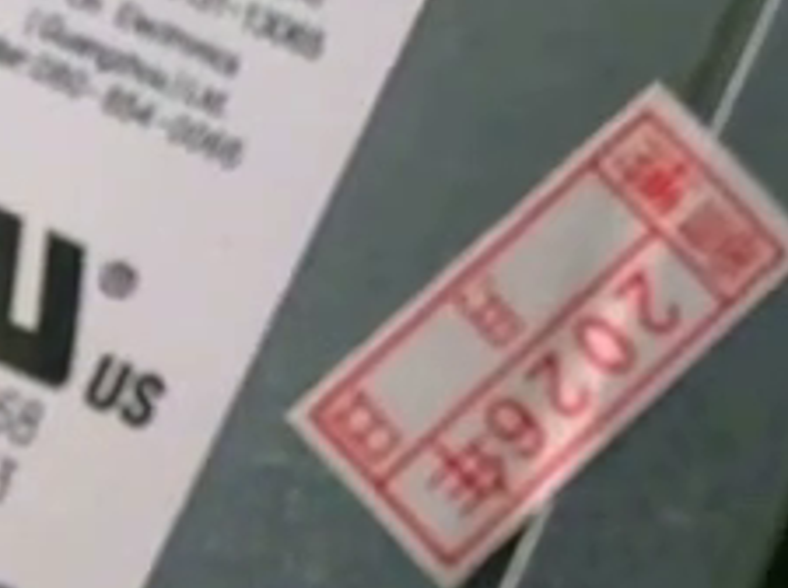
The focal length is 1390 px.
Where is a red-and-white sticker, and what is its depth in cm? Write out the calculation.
Position in the image: (551, 334)
Endpoints: (367, 503), (736, 164)
Size in pixels = √((736 - 367)² + (503 - 164)²) = 501 px
Physical size ≈ 1.5 cm
Depth = focal length × physical size / size in pixels = 1390 × 1.5 / 501 = 4.2 cm
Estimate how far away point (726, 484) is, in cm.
4.0
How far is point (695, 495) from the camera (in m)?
0.04
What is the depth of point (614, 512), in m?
0.04
